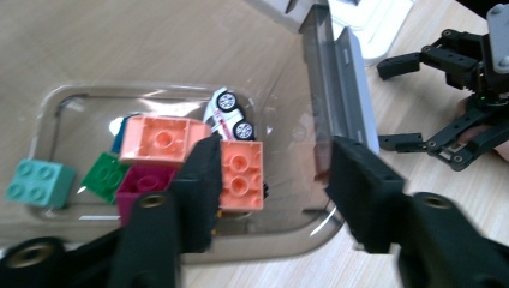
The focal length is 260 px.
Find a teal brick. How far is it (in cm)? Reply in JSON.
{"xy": [39, 183], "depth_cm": 19.3}
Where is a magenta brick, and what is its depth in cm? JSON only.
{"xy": [141, 183], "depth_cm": 17.4}
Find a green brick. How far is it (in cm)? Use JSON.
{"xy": [107, 175], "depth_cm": 20.3}
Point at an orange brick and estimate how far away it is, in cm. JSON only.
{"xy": [162, 139], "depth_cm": 18.2}
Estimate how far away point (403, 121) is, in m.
0.286
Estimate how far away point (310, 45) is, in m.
0.154
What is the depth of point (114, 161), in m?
0.207
